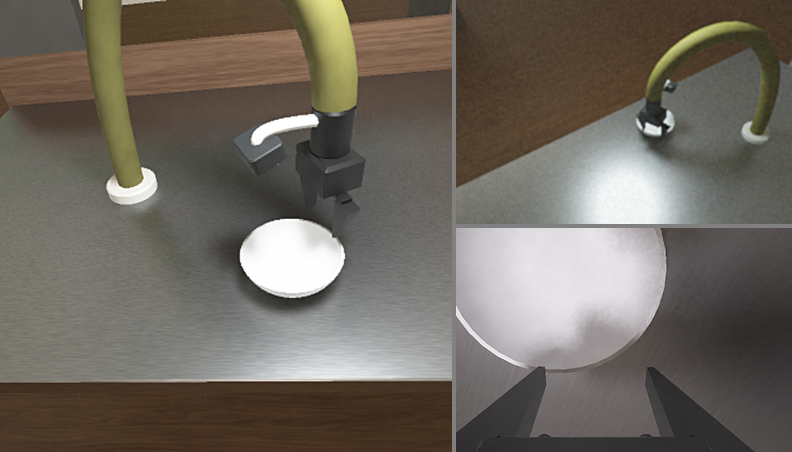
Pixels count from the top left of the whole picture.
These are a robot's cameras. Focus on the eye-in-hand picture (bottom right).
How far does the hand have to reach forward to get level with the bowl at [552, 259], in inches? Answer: Approx. 1.9 inches.
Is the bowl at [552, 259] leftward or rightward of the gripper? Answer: Left.
